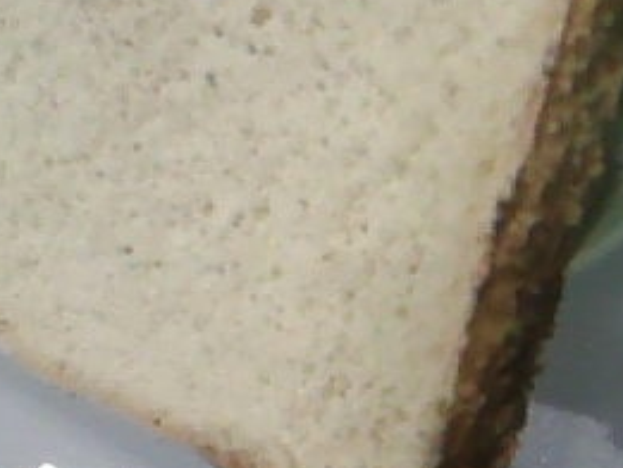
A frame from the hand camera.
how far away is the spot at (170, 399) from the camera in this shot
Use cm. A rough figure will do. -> 16
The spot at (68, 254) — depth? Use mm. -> 178
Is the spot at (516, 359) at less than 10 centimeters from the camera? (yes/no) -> No.
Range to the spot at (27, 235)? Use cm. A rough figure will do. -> 18
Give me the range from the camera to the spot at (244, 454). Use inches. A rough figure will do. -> 6
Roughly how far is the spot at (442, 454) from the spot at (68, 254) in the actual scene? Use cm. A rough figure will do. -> 7
